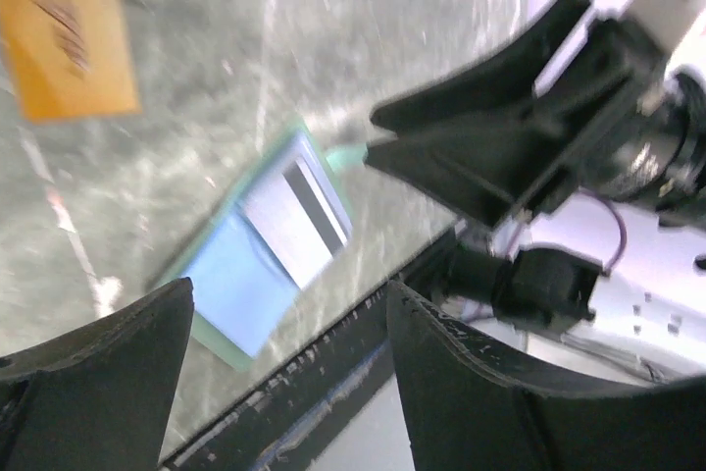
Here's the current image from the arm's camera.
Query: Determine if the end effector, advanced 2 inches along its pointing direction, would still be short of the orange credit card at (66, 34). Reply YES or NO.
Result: YES.
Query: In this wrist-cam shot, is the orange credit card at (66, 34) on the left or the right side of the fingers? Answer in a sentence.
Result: Aligning the TCP with the orange credit card at (66, 34) requires a shift to the left.
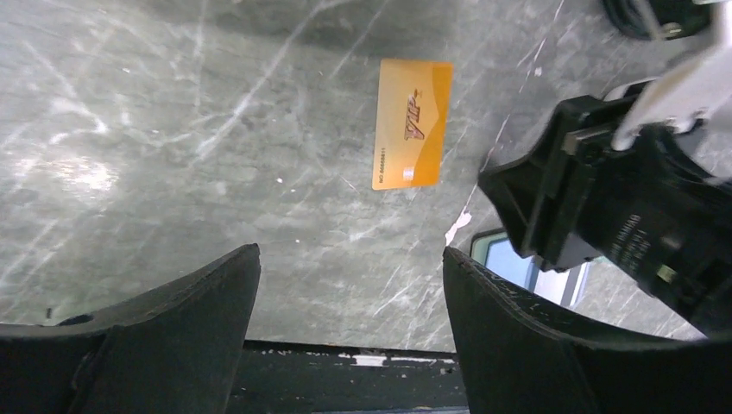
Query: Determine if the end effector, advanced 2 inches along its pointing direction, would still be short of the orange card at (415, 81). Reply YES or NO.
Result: YES.
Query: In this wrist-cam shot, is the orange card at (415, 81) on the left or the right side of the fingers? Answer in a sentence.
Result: Aligning the TCP with the orange card at (415, 81) requires a shift to the right.
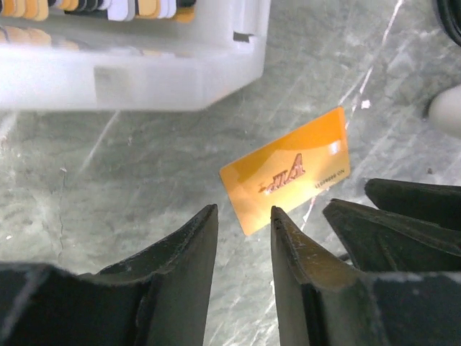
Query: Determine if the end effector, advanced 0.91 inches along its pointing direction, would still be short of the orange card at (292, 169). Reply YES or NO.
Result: YES.
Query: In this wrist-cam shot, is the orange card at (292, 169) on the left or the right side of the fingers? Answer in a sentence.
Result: Aligning the TCP with the orange card at (292, 169) requires a shift to the right.
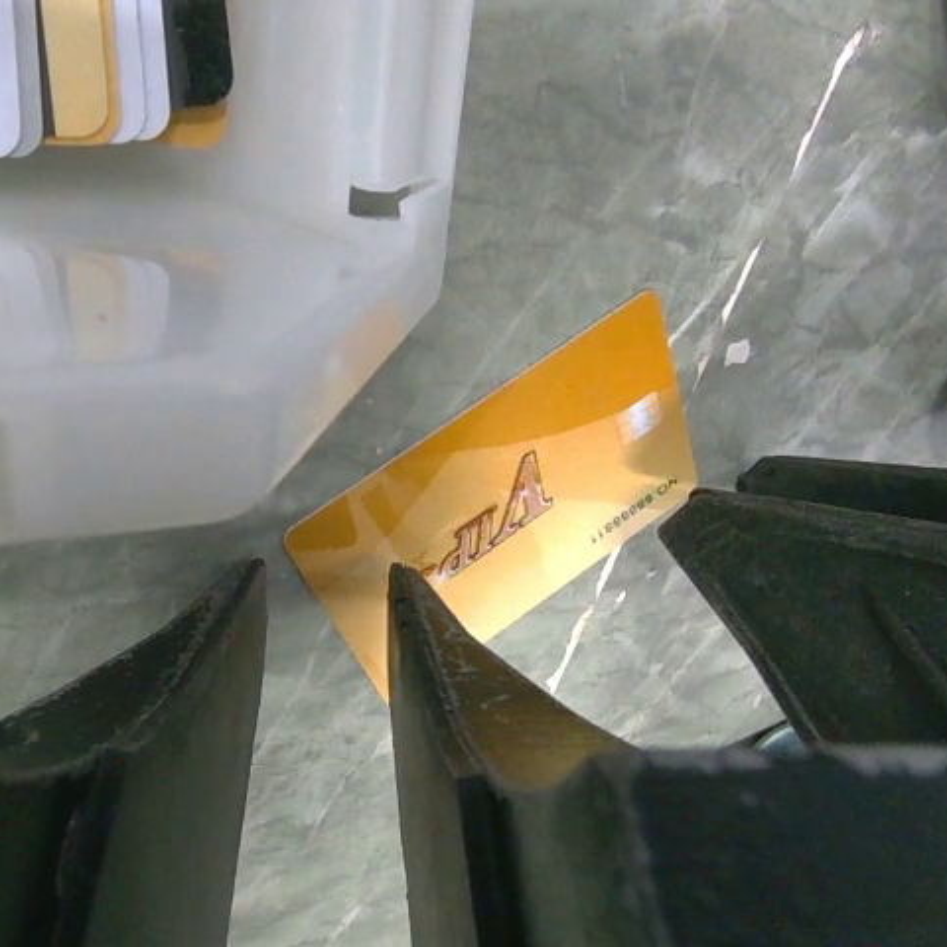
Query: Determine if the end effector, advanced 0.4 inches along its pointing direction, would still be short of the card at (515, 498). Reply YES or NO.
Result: YES.
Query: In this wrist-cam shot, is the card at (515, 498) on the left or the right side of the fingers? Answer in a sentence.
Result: Aligning the TCP with the card at (515, 498) requires a shift to the right.
